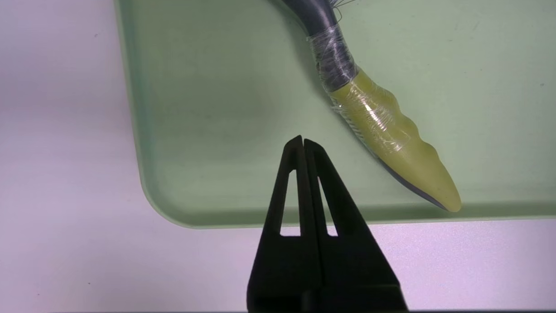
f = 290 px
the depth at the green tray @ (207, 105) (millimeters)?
approx. 179 mm
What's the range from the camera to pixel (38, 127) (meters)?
approx. 0.181 m
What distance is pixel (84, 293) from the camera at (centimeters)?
approx. 21.5 cm
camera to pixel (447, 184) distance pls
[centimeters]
approx. 17.6 cm
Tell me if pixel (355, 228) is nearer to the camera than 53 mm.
no
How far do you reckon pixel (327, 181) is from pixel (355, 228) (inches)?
approx. 1.0 in
